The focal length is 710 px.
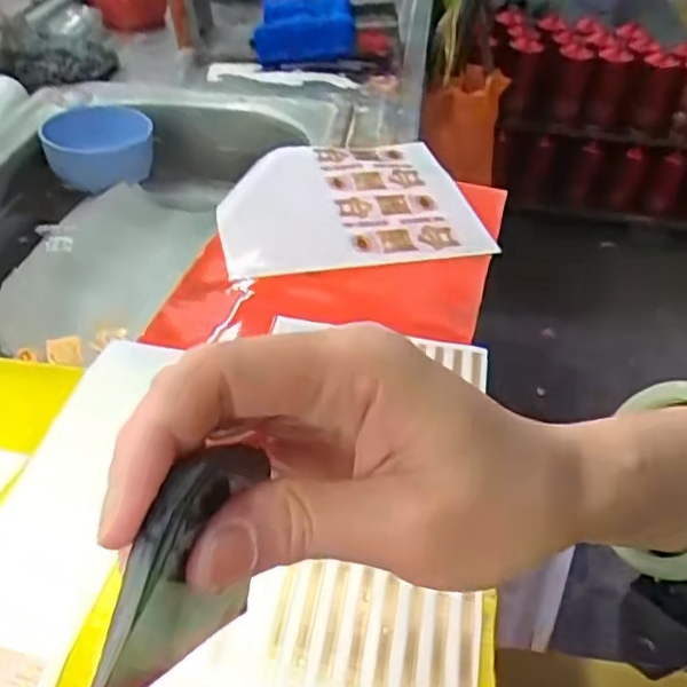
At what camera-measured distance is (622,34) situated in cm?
222.4

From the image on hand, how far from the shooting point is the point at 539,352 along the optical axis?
5.481ft

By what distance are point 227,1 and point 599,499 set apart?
1152 mm

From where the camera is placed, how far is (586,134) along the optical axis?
1.783 meters

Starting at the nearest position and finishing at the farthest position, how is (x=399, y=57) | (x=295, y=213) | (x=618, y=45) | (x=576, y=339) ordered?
(x=295, y=213)
(x=399, y=57)
(x=576, y=339)
(x=618, y=45)

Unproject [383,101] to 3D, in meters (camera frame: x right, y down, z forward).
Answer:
(0.045, -0.278, 0.818)

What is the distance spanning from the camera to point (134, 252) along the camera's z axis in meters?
0.789

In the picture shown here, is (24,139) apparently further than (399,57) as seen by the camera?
No

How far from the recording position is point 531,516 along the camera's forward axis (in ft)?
0.621

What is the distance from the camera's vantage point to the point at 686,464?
23.6 centimetres

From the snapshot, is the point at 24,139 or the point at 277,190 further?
the point at 24,139

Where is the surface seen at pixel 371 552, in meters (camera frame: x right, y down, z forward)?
(0.007, 0.052, 0.179)

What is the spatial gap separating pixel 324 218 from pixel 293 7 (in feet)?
1.363

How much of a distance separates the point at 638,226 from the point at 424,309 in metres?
1.640

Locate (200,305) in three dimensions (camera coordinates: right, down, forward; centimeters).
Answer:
(-10.0, -2.7, 49.9)

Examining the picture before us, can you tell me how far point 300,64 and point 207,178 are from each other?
0.185 metres

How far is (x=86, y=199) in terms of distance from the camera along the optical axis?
0.766m

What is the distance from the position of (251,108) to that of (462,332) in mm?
430

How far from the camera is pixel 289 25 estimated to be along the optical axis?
0.874m

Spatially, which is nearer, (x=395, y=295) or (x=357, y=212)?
(x=395, y=295)

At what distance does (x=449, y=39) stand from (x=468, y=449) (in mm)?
883

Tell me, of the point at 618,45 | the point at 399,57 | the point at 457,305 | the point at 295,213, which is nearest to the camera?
the point at 457,305

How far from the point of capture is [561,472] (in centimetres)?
20.3
